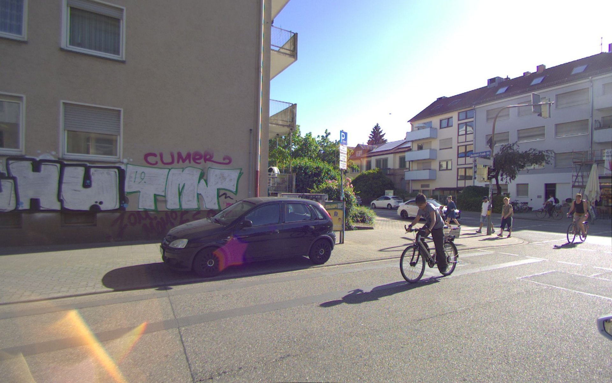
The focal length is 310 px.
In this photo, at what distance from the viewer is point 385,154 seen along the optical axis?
50580mm

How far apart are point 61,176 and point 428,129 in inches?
1654

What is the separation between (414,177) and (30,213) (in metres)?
44.7

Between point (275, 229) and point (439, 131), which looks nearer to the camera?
point (275, 229)

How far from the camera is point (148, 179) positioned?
9250 millimetres

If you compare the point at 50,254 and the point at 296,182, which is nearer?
the point at 50,254

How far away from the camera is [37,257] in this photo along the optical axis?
263 inches

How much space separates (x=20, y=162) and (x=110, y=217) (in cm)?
234

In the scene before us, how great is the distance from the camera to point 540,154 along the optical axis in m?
32.1

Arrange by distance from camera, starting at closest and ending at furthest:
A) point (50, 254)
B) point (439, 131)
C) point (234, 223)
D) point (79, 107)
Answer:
1. point (234, 223)
2. point (50, 254)
3. point (79, 107)
4. point (439, 131)

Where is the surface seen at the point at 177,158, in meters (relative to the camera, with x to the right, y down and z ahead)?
(-4.00, -1.05, 9.62)

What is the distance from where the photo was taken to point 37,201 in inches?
315

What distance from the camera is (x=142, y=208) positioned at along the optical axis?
9.21 m

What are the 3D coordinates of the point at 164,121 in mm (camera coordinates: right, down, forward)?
(-4294, -2077, 9397)

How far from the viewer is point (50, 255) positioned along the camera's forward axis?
6779mm

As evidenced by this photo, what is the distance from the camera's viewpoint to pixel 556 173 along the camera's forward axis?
30.9 meters

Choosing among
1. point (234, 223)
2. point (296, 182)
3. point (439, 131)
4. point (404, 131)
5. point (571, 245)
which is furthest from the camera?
point (404, 131)

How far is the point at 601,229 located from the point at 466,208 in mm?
16866

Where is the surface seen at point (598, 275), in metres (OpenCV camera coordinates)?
(5.68, 1.54, 6.13)

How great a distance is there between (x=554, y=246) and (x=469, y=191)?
2362cm

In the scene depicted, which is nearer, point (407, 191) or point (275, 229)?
point (275, 229)

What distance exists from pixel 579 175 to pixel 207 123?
3437 centimetres

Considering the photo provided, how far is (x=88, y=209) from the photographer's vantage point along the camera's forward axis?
863 centimetres
